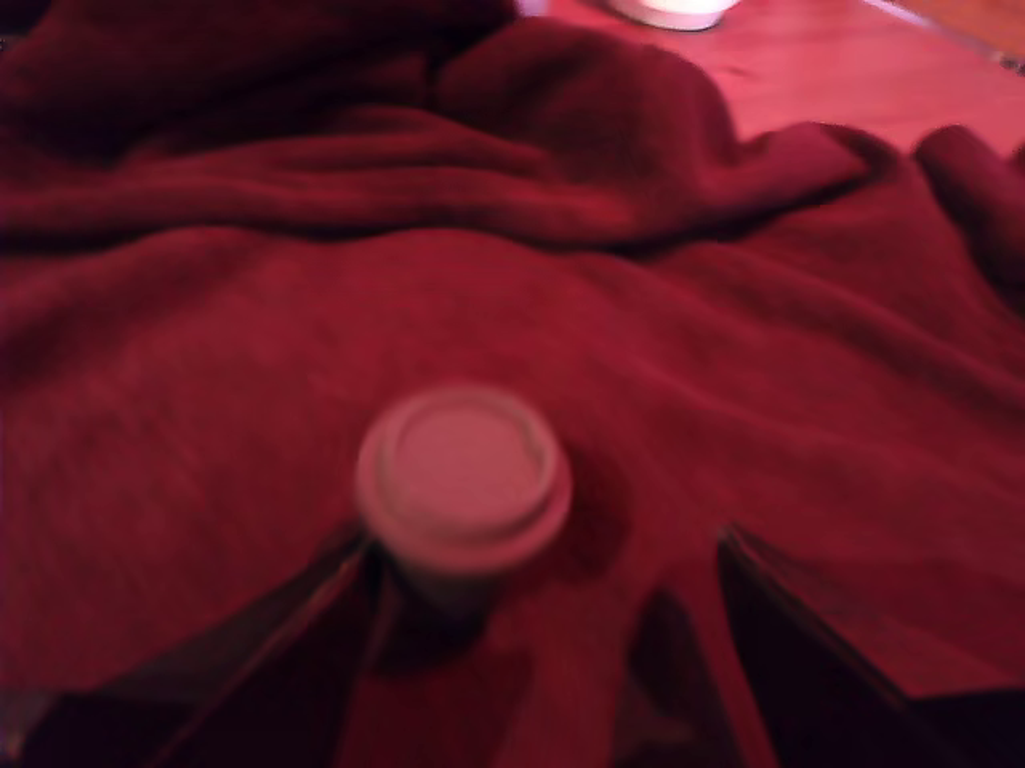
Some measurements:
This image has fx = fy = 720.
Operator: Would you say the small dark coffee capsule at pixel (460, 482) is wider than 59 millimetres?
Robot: No.
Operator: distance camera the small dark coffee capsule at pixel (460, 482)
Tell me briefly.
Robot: Approximately 115 millimetres.
